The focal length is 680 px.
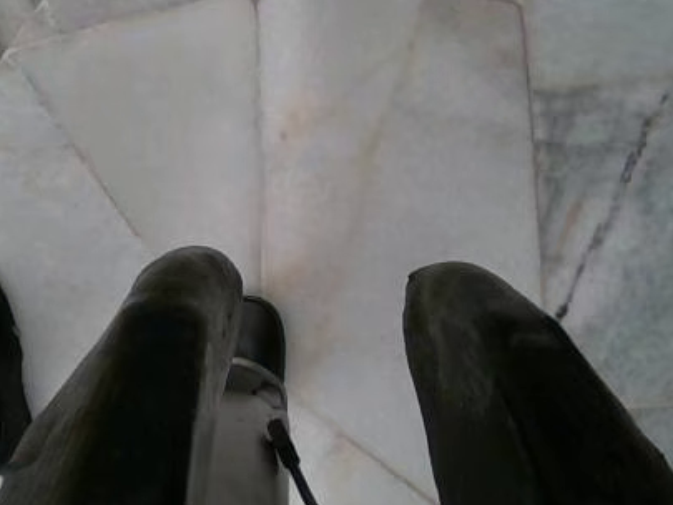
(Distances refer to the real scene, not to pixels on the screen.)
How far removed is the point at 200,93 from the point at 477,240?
0.295 m

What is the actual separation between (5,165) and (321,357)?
0.360 m

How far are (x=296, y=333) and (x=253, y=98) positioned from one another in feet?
0.740

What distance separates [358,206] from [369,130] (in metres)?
0.073

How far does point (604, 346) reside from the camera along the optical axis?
0.662m

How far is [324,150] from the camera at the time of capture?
63.5 centimetres

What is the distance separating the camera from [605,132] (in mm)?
648

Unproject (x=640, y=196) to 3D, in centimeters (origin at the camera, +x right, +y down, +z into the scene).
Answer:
(28.2, -5.2, 65.3)

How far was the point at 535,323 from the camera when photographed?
8.0cm

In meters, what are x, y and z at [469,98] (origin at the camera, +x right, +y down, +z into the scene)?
(0.122, -0.143, 0.636)

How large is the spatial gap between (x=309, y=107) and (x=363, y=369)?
0.253m

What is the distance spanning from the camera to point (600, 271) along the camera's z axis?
65.8 cm

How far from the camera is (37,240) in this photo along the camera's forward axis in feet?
2.080

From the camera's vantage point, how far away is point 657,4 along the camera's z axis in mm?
635

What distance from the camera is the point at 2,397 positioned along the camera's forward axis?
60.6 cm

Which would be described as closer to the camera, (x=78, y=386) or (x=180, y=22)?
(x=78, y=386)

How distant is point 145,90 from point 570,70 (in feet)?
1.302

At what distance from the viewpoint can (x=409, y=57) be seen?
0.632m

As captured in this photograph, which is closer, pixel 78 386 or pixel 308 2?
pixel 78 386

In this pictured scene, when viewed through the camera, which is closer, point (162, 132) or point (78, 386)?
point (78, 386)

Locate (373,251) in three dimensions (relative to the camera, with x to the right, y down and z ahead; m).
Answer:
(0.033, -0.001, 0.641)
